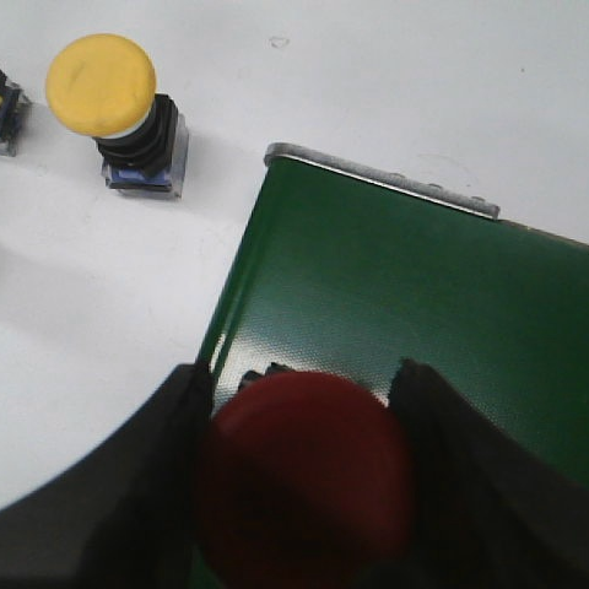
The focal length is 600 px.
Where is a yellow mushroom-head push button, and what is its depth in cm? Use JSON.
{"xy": [101, 82], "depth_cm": 20.7}
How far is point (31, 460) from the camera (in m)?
0.252
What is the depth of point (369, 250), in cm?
19.6
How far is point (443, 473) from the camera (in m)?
0.097
